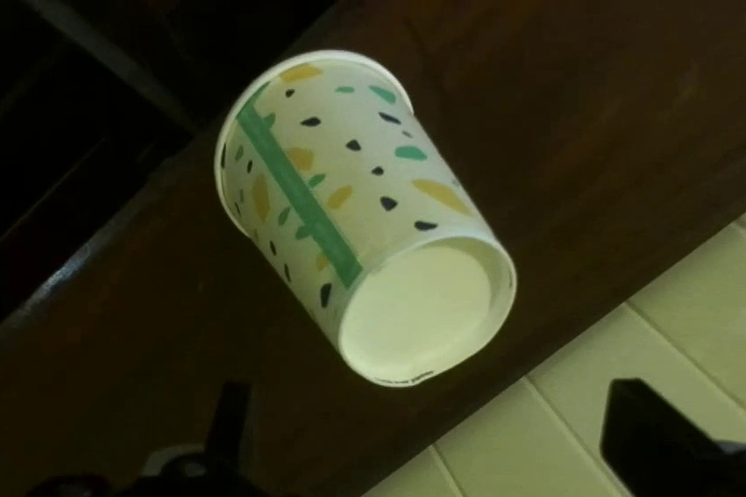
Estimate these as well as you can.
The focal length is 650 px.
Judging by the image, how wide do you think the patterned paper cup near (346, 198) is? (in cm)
6.6 cm

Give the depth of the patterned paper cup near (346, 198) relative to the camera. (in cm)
19.9 cm

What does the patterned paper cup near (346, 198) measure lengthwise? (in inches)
5.1 in

